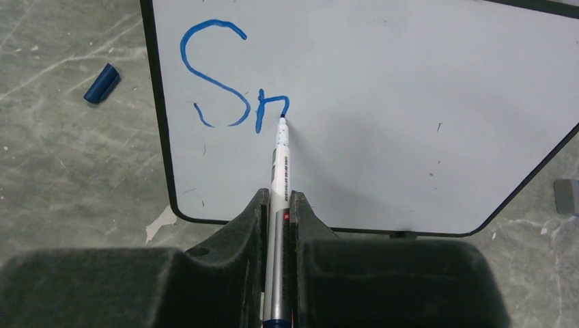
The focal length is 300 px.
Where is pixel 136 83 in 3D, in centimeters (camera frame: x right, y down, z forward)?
(-16.3, -8.2, 30.3)

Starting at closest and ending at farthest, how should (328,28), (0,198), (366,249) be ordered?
(366,249) → (328,28) → (0,198)

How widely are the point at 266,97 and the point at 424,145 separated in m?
0.125

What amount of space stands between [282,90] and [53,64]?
0.259 metres

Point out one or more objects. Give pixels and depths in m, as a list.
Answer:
- marker [280,165]: 0.159 m

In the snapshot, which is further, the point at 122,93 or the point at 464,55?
the point at 122,93

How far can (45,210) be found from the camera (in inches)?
10.22

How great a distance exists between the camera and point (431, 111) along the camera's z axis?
0.670ft

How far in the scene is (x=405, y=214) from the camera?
0.279m

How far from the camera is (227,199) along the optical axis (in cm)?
24.8

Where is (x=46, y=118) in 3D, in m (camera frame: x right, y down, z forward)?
(-0.235, -0.042, 0.277)

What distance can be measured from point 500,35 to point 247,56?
14.9 cm

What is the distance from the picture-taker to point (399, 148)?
0.737 feet

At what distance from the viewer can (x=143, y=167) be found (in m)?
0.285

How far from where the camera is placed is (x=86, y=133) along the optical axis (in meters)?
0.281

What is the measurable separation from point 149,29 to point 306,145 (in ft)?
0.396

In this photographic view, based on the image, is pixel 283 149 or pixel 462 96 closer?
pixel 283 149

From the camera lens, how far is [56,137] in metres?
0.275
